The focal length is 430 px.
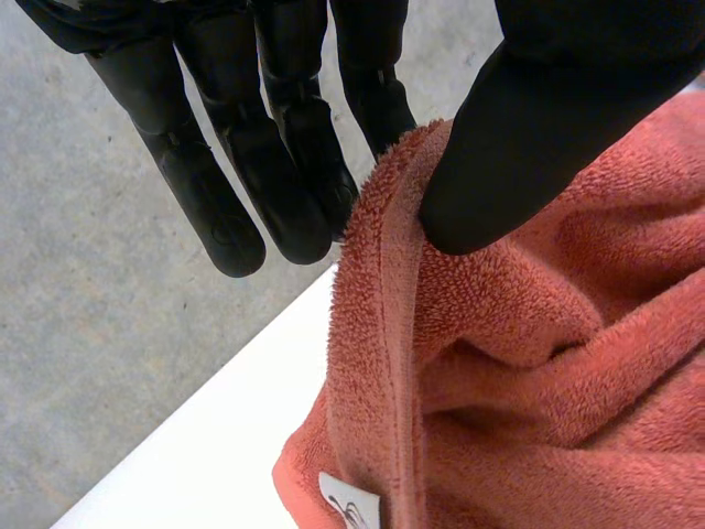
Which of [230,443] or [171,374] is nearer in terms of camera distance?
[230,443]

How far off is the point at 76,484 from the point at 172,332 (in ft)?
0.725

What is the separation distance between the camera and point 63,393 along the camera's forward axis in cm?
53.1

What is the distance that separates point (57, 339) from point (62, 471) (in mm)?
167

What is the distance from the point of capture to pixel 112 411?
0.556 metres

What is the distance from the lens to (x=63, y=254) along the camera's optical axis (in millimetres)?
519

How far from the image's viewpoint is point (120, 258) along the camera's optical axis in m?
0.546

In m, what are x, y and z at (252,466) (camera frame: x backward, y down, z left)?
(-0.359, 0.166, 0.084)

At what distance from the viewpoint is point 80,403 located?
540 mm

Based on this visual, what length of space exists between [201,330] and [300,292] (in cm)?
15.0

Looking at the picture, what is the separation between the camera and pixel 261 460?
0.358 meters

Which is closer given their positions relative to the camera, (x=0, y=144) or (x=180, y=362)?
(x=0, y=144)

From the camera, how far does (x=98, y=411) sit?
0.549m

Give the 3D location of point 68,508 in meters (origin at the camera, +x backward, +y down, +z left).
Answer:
(-0.544, 0.305, 0.361)

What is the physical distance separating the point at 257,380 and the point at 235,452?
0.107 metres

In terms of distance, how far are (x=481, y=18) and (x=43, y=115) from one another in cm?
69.5

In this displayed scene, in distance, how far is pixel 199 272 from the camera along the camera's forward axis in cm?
58.9

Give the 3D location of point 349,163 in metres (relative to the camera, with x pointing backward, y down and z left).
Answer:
(-0.671, -0.162, 0.006)

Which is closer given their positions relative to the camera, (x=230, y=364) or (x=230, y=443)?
(x=230, y=443)

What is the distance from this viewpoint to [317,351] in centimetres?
45.7

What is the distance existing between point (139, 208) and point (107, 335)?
0.167 metres
